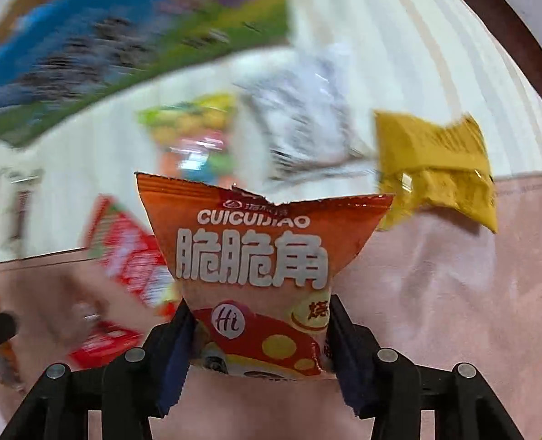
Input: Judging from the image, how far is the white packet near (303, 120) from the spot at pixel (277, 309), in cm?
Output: 14
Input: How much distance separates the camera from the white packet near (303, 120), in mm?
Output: 184
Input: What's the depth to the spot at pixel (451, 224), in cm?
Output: 16
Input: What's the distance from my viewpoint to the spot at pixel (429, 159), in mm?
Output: 163
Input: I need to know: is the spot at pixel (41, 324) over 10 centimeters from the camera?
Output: yes
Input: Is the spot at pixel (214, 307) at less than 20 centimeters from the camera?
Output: yes
